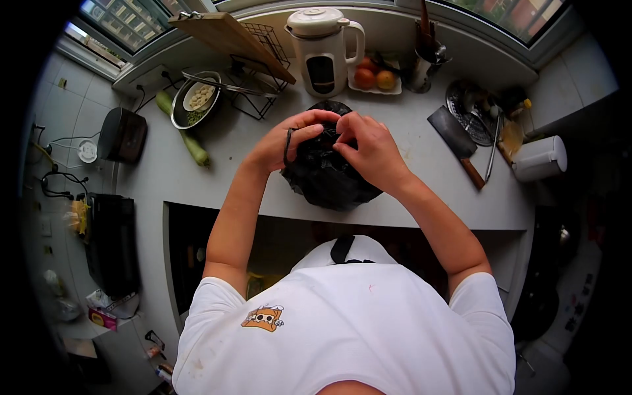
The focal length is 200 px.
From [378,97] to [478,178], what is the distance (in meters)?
0.439

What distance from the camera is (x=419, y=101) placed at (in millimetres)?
601

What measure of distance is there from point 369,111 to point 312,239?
93.0 cm

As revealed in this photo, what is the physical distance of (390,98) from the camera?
613mm

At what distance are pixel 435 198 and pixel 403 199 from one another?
55 mm

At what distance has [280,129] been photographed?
0.289 m

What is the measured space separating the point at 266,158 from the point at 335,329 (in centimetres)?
25.8

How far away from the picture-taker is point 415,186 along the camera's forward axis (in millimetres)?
264

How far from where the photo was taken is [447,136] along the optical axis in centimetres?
57.2

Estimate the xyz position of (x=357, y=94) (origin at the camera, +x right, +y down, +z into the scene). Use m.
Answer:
(0.098, -0.339, 0.612)

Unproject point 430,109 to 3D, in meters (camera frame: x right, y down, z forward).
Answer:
(0.354, -0.300, 0.587)

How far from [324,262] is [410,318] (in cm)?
21.3

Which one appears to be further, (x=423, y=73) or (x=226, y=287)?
(x=423, y=73)

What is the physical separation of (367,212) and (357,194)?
0.289m

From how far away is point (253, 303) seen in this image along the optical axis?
0.787 feet

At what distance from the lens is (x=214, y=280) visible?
0.847 ft

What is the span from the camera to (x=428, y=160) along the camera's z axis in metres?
0.587

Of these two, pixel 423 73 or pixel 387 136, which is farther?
pixel 423 73

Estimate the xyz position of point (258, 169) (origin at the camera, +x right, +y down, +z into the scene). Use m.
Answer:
(-0.111, -0.042, 0.310)

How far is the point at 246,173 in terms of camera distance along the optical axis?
30.5 cm
